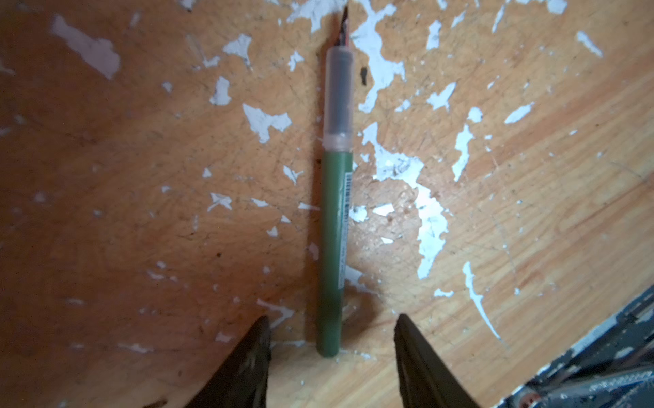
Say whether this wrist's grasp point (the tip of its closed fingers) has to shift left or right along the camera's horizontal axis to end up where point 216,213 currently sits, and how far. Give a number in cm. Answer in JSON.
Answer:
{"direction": "left", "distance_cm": 4.3}

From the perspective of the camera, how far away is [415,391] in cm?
7.6

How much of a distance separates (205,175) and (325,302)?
65 millimetres

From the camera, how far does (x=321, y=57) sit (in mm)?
86

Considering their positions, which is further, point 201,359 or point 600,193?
point 600,193

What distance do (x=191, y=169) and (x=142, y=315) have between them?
2.20 inches

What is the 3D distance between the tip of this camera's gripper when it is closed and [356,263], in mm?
27

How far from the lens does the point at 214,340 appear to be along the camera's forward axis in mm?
94

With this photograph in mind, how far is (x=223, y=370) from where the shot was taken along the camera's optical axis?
65mm

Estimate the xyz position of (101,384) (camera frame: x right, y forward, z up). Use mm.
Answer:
(-89, 88, -68)

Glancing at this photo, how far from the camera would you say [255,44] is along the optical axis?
0.265ft

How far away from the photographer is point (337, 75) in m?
0.079

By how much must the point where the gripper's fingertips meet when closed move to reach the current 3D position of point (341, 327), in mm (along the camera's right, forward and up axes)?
(5, 11, -6)

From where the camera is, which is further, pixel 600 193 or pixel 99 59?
pixel 600 193

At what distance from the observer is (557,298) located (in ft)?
0.425

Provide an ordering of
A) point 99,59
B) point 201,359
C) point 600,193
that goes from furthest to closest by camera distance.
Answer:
1. point 600,193
2. point 201,359
3. point 99,59

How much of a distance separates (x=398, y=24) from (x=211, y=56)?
7.0cm

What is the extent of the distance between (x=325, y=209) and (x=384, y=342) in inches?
2.82

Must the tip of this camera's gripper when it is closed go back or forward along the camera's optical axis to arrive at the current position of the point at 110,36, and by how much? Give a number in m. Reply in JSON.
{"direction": "back", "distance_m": 0.022}

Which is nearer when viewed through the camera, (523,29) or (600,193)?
(523,29)

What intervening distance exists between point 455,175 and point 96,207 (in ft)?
0.459

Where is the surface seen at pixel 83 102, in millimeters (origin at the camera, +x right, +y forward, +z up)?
(-80, 74, 28)

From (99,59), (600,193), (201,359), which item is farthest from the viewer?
(600,193)

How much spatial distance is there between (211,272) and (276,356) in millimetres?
46

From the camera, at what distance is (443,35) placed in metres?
0.094

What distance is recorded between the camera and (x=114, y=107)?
0.075 meters

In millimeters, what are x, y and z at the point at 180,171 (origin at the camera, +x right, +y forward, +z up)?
(-55, 82, 8)
